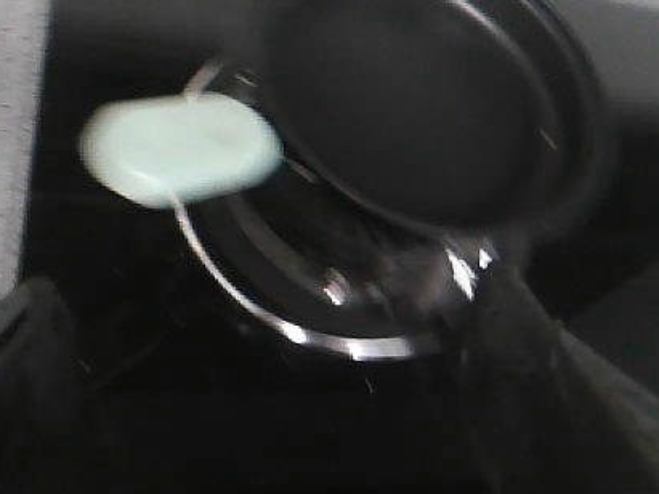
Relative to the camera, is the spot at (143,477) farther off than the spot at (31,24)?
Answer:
no
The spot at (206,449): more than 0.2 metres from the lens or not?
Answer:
yes
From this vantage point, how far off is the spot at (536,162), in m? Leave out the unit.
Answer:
0.344
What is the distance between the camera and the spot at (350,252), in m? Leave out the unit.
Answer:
0.340
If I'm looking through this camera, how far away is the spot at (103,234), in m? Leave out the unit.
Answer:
0.333
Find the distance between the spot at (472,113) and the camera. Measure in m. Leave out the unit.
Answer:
0.346
